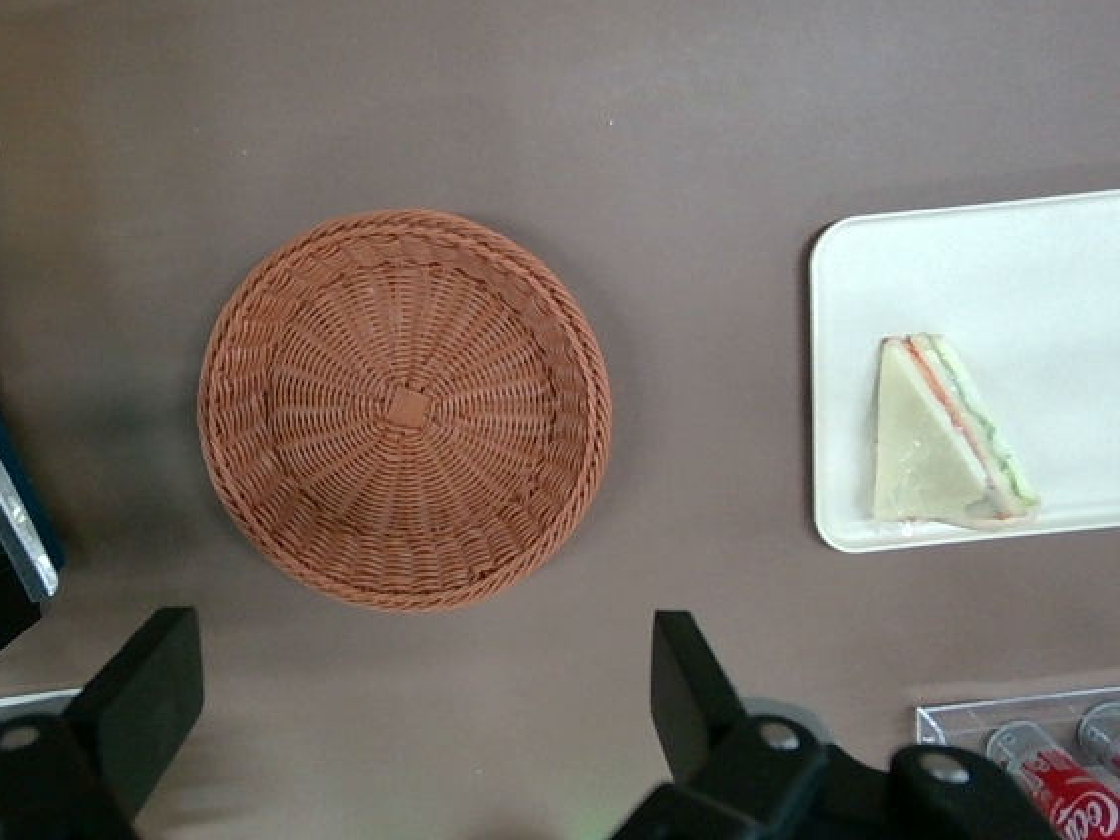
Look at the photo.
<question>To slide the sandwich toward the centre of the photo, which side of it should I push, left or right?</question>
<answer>right</answer>
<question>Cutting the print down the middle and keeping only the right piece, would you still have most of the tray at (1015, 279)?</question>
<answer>yes</answer>
